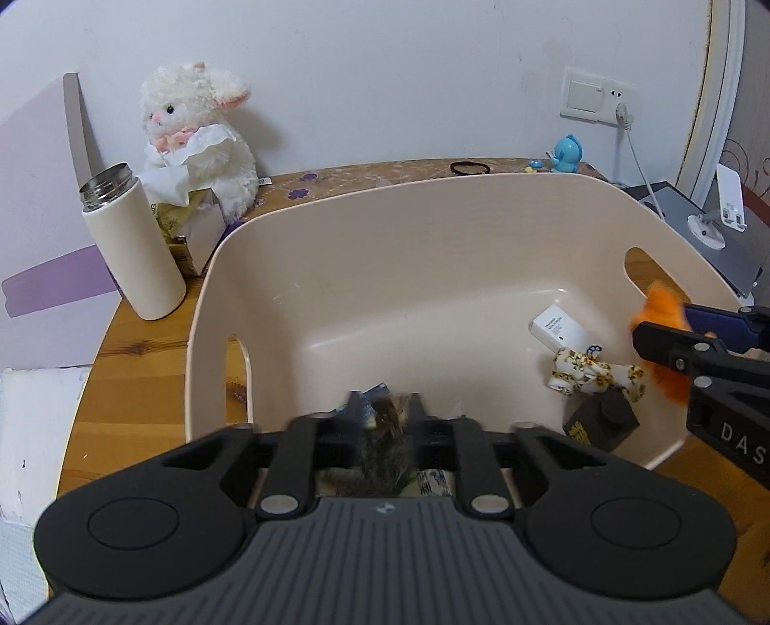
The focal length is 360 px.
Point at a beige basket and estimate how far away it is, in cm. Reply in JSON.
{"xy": [418, 287], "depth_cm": 28.1}
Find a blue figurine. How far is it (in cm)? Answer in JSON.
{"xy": [568, 153], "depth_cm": 47.1}
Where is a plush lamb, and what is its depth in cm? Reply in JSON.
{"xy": [186, 100], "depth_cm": 32.6}
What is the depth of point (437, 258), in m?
0.27
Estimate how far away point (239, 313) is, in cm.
20.1
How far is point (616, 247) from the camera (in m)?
0.25
